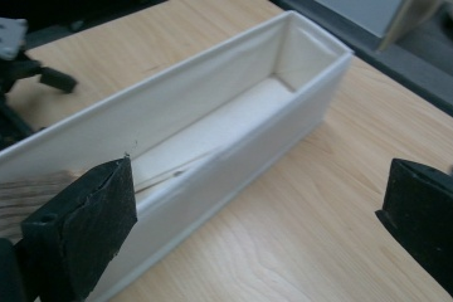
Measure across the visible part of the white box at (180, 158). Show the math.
Real size ≈ 14.8 cm
Endpoints: (142, 82), (209, 216)
Size in the image = sqrt((209 - 142)^2 + (216 - 82)^2) = 150 px
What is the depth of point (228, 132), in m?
0.33
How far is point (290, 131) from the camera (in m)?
0.29
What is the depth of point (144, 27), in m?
0.46
